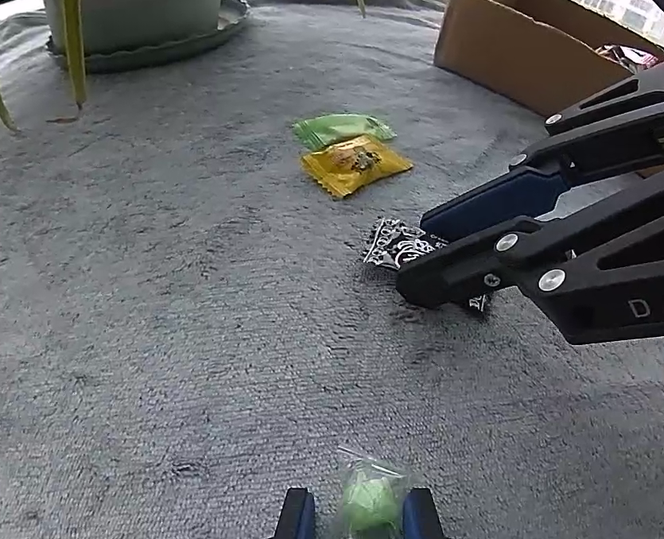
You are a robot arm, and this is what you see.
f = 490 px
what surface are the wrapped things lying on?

they're on a soft, grey, fabric-covered surface.

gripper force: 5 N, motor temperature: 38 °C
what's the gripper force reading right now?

5 N

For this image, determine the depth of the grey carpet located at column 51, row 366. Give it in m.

0.139 m

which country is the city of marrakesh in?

morocco

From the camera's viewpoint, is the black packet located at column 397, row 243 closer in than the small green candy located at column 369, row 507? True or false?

False

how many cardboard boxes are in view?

just one

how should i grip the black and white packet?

gently, so it doesn't get crushed

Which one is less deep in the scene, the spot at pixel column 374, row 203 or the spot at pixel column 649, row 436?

The spot at pixel column 649, row 436

